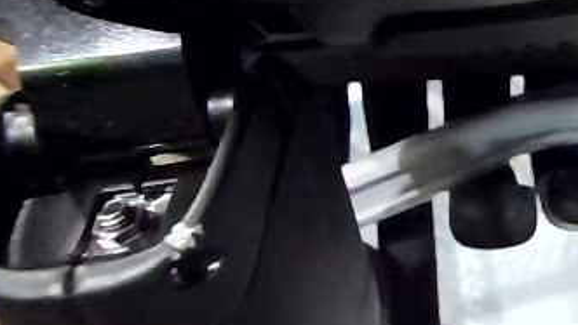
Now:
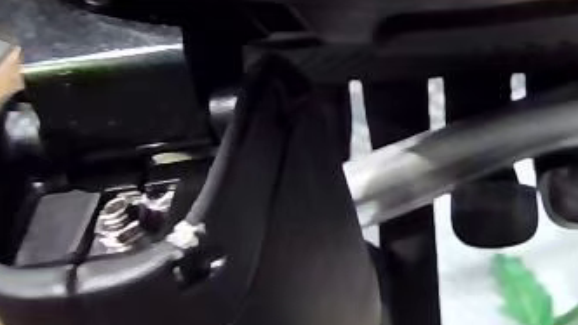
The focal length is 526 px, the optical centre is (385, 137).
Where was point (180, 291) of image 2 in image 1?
on the gripper
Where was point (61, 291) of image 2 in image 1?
on the gripper
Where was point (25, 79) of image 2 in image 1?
on the gripper
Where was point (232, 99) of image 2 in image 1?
on the gripper
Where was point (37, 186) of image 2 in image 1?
on the gripper
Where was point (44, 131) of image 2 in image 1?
on the gripper
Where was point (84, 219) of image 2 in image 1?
on the gripper
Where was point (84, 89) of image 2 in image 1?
on the gripper
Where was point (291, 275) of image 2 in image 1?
on the gripper
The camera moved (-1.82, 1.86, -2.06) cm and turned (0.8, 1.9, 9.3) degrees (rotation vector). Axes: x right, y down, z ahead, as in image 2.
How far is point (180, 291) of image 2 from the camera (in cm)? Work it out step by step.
In image 1: it moves with the camera, so can't triangulate
Depth: about 4.8 cm
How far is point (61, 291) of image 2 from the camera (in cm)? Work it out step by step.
In image 1: it moves with the camera, so can't triangulate
Depth: about 4.5 cm
